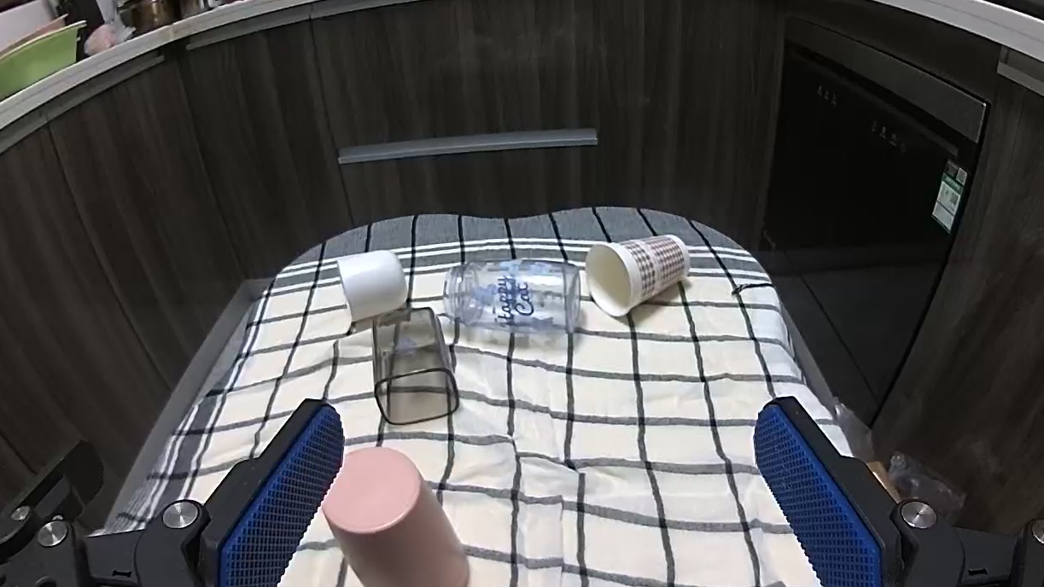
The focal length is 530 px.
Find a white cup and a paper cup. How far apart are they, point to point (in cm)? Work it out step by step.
White cup: at (370, 285), depth ≈ 51.4 cm
Paper cup: at (637, 272), depth ≈ 49.7 cm
Difference across the image ≈ 26.5 cm
Depth difference = 51.4 - 49.7 = 1.7 cm
Distance = √(difference across the image² + depth difference²) = √(26.5² + 1.7²) = 26.6 cm
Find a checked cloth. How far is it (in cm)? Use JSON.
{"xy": [626, 438], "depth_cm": 40.1}
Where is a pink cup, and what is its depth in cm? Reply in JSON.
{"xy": [398, 532], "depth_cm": 23.6}
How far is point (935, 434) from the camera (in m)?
0.553
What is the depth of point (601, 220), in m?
0.694
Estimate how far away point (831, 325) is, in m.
0.900
